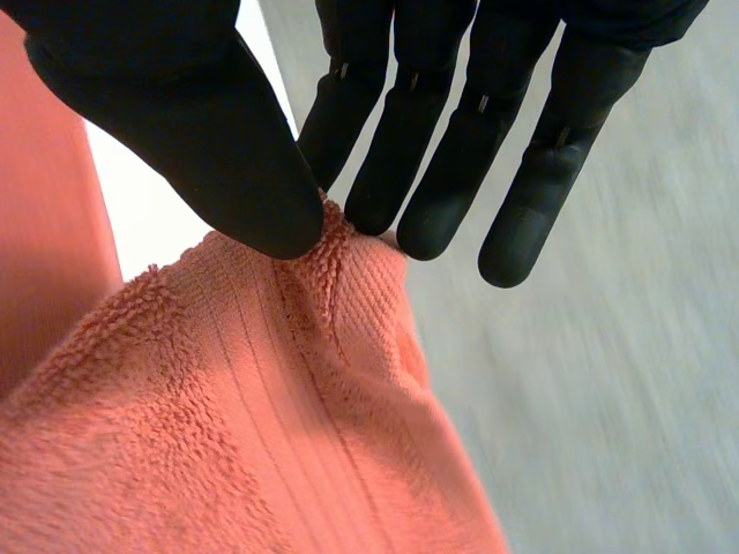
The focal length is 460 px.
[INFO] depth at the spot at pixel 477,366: 56 centimeters
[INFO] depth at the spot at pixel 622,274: 52 centimeters
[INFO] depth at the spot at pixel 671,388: 49 centimeters
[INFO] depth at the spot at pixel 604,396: 51 centimeters
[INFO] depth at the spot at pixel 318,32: 70 centimeters
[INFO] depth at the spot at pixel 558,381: 53 centimeters
